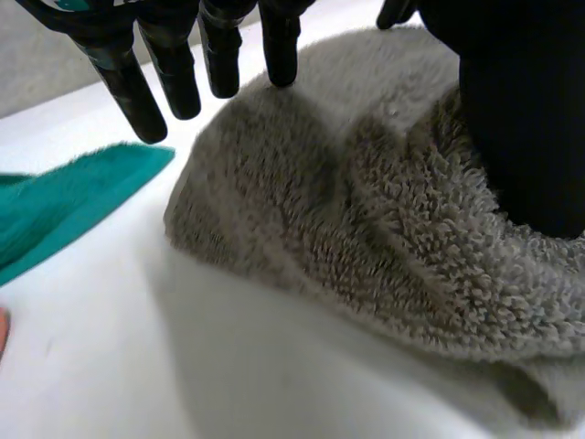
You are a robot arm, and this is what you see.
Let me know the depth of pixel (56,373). ~149 millimetres.
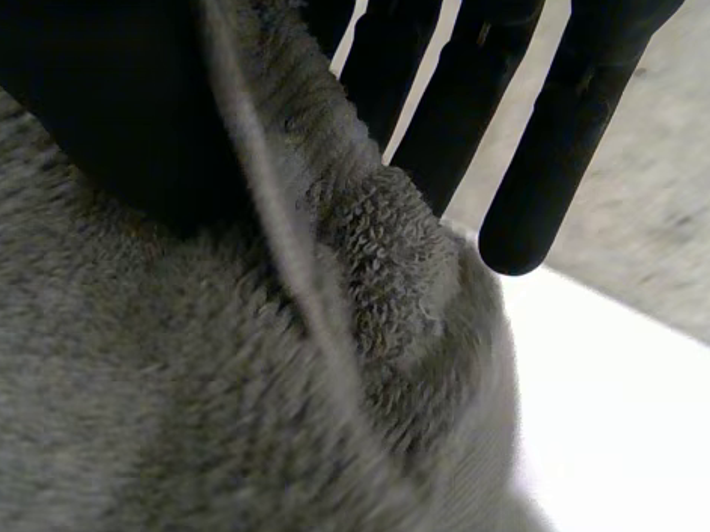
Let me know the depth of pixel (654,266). ~466 millimetres.
